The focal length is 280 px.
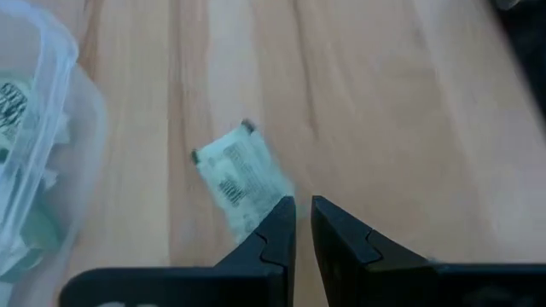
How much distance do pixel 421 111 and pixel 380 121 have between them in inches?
0.92

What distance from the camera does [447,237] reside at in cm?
12.7

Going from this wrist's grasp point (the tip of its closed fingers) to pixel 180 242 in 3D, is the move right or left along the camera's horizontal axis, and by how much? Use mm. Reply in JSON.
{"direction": "left", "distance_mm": 53}

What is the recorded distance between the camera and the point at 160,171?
0.13 meters

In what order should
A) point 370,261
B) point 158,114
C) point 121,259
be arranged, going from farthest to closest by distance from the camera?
point 158,114, point 121,259, point 370,261

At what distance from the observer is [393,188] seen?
0.13 metres

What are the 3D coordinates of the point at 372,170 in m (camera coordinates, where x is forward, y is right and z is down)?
(0.136, 0.048, 0.007)

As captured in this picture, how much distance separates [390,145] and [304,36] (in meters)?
0.08

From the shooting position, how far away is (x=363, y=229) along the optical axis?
75mm

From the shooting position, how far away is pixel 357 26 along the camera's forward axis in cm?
16.3

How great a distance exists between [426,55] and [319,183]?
0.327ft

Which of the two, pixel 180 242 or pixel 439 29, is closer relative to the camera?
pixel 180 242

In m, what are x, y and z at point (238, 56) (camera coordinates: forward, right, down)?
(0.154, -0.021, -0.056)

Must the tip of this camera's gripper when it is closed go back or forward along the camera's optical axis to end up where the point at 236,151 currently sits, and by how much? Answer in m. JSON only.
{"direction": "forward", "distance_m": 0.023}

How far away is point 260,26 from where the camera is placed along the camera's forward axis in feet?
0.53

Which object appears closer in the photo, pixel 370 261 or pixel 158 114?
pixel 370 261

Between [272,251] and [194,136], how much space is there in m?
0.09

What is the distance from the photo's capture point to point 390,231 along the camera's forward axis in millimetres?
127

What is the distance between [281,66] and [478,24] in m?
0.12

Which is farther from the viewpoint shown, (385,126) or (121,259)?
(385,126)

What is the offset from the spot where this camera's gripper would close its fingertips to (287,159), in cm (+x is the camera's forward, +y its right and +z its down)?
(2.7, -0.4, -1.8)

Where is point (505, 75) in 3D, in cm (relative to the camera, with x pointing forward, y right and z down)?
(15.4, 13.0, -4.6)

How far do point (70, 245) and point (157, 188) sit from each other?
4.4 centimetres

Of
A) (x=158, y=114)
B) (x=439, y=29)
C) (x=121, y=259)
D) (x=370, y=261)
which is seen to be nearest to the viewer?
(x=370, y=261)

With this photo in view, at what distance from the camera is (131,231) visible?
0.12 m

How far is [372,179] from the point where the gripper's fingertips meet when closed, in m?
0.04

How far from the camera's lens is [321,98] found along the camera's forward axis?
0.483 ft
